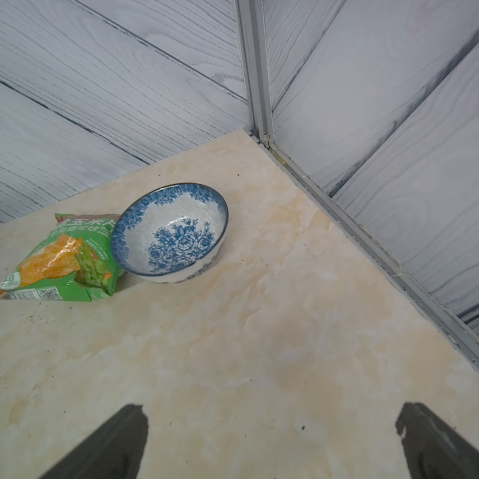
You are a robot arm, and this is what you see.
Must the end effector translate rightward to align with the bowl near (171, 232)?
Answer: Nope
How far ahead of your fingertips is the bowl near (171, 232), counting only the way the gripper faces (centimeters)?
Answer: About 22.7cm
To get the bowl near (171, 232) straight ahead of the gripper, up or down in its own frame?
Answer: Down
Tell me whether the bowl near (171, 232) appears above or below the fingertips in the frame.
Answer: Above
